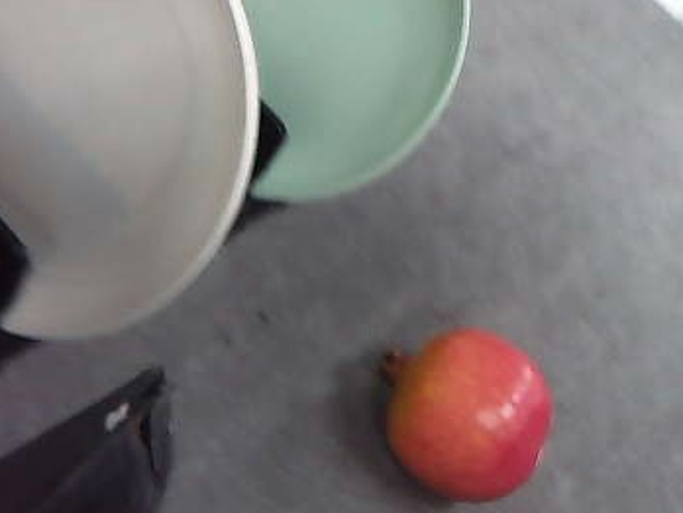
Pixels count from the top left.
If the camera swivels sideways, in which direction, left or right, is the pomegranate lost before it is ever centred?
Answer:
left
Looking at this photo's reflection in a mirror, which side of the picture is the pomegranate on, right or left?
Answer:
left
